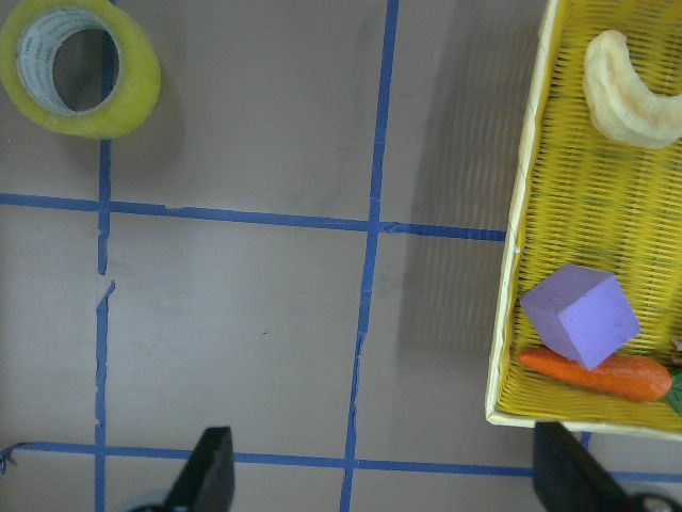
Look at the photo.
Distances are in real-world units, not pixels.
pixel 552,90 distance from pixel 666,186: 5.6 inches.
more distant: pixel 589,484 or pixel 666,186: Pixel 666,186.
camera depth of pixel 218,350: 18.4 inches.
lens-to-pixel 449,348 distance: 18.8 inches.
estimated 3D distance, pixel 589,484 to pixel 449,348: 14.6 inches.
true distance pixel 650,358 to pixel 295,214: 14.0 inches.
estimated depth of pixel 650,358: 18.0 inches.
